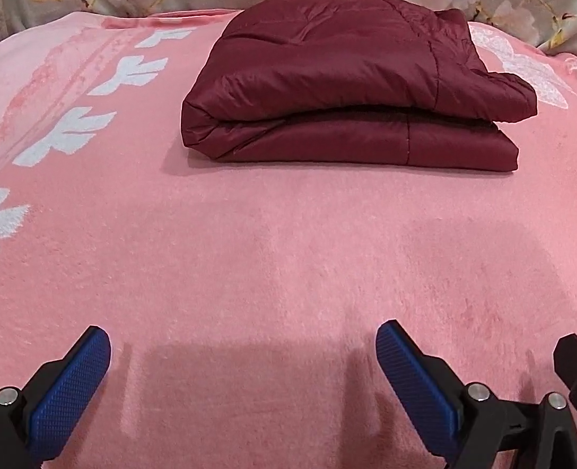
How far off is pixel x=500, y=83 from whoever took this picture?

It's roughly 6.7 inches from the lens.

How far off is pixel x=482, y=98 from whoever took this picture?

It's roughly 6.7 inches from the lens.

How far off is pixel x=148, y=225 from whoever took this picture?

It's roughly 7.0 inches from the lens.

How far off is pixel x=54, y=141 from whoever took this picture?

It's roughly 10.3 inches from the lens.

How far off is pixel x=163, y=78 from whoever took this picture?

It's roughly 13.7 inches from the lens.

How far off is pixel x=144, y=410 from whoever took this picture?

It's roughly 4.2 inches from the lens.

